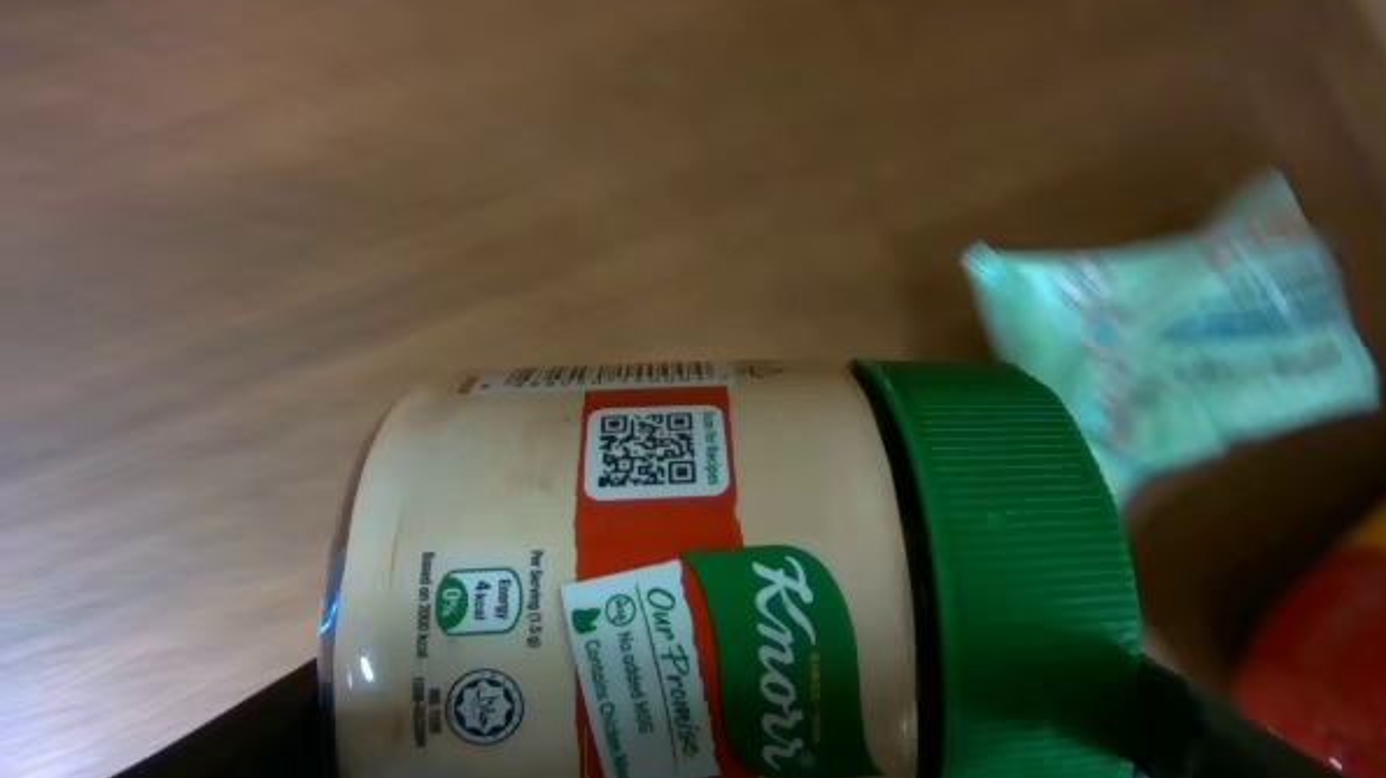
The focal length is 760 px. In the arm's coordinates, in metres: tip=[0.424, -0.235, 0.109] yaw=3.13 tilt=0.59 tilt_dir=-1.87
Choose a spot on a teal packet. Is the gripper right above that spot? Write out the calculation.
Teal packet: at (1182, 334)
Where the gripper would land: (736, 668)
Gap right in the image ≈ 0.169 m
Gap up in the image ≈ 0.074 m
Image right, in the arm's axes = (cos(yaw), sin(yaw)) = (cos(3.13), sin(3.13)) = (-1.000, 0.012)
Image up, in the arm's axes = (-sin(yaw), cos(yaw)) = (-0.012, -1.000)
Move = gap right × image right + gap up × image up = 0.169 × (-1.000, 0.012) + 0.074 × (-0.012, -1.000) = (-0.170, -0.072) m
New position = tip + move = (0.424, -0.235) + (-0.170, -0.072) = (0.254, -0.307) m
Distance to move = √((-0.170)² + (-0.072)²) = 0.185 m
Lined up (within 0.02 m)? 0.185 ≥ 0.02, so no
